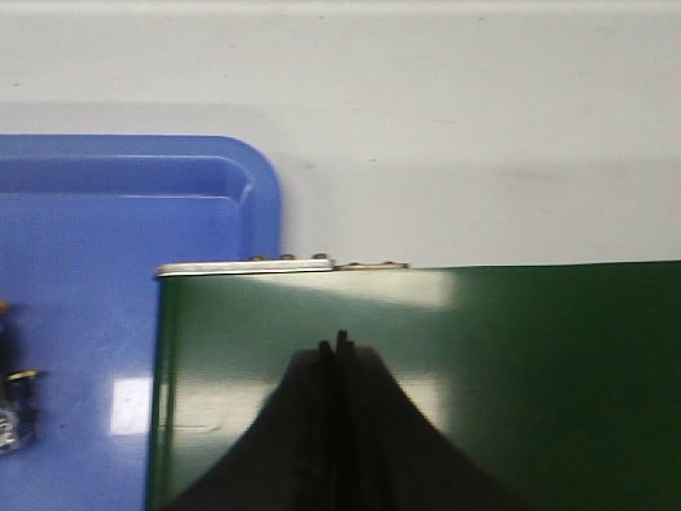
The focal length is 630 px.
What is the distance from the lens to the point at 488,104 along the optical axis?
35.3cm

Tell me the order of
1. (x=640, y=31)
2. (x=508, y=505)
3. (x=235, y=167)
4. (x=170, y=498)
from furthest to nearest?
(x=640, y=31) > (x=235, y=167) > (x=170, y=498) > (x=508, y=505)

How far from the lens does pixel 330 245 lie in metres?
0.330

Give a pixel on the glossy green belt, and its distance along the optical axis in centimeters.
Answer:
(536, 378), 25.8 centimeters

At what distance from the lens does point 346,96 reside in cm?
35.2

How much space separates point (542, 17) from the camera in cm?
36.6

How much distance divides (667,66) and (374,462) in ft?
1.187

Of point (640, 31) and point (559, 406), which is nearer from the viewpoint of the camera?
point (559, 406)

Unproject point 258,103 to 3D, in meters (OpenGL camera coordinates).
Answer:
(-0.045, 0.084, -0.349)

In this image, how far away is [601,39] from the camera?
364 mm

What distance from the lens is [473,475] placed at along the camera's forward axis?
71mm

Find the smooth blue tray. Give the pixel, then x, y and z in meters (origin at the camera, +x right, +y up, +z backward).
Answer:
[86, 198], at (-0.133, 0.030, -0.330)

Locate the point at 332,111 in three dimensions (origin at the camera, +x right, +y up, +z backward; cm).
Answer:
(-0.5, 8.0, -34.9)

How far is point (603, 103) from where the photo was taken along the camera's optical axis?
1.162ft

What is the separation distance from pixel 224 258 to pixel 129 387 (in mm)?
79

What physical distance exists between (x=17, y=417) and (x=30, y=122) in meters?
0.157

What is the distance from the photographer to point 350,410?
0.092m

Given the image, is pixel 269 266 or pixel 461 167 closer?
pixel 269 266

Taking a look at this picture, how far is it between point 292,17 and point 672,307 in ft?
0.812
